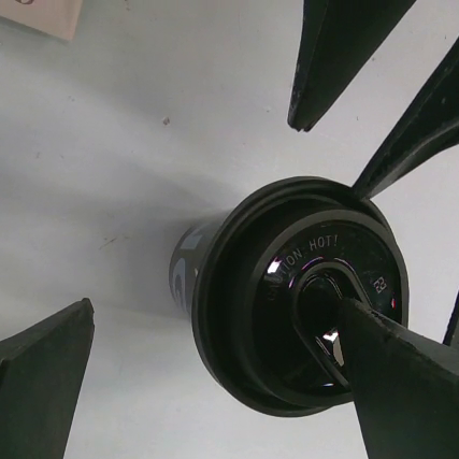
Is the black lid @ (x=253, y=344) left or right of the robot hand? -> right
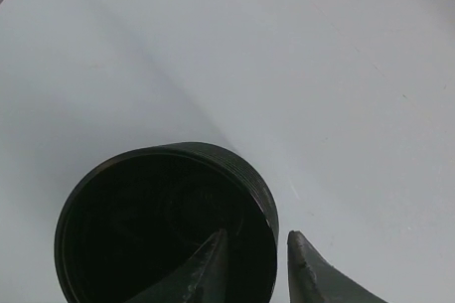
Is the black lid @ (x=139, y=229) left or right of the robot hand? -> left
